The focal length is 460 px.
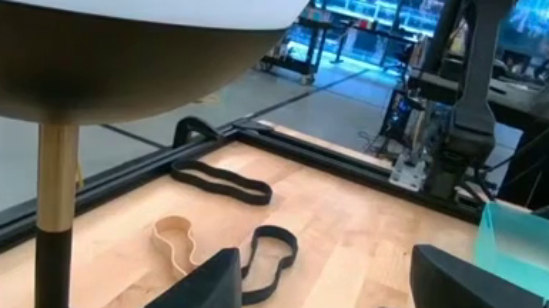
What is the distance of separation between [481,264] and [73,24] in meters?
0.510

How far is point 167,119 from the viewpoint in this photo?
140.66 inches

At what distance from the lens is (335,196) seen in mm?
696

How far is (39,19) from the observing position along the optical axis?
0.339 ft

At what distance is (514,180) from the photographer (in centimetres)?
113.8

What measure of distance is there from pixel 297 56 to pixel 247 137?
4.749 meters

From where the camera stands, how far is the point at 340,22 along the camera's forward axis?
513.3 centimetres

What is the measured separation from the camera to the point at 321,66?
17.435ft

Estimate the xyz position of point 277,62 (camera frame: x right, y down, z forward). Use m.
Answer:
(0.036, -1.081, 5.547)

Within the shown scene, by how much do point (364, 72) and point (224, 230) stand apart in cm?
478.3

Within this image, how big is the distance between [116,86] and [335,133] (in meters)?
3.568

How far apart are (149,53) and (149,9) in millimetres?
13

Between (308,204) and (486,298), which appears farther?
(308,204)

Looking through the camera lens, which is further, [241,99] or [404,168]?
[241,99]

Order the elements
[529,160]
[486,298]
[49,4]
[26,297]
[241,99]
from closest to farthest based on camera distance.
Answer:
[486,298], [49,4], [26,297], [529,160], [241,99]

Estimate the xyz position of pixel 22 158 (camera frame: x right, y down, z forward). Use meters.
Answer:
(-1.343, 0.029, 2.466)

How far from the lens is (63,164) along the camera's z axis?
19.0cm

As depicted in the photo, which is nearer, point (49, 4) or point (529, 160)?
point (49, 4)

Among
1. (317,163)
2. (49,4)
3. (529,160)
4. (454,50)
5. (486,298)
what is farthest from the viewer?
(454,50)

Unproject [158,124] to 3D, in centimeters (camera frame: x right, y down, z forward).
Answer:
(-84.6, -21.0, 342.0)

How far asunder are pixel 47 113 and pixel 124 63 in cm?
3.5

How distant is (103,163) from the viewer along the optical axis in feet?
8.500

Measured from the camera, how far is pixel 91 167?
98.62 inches
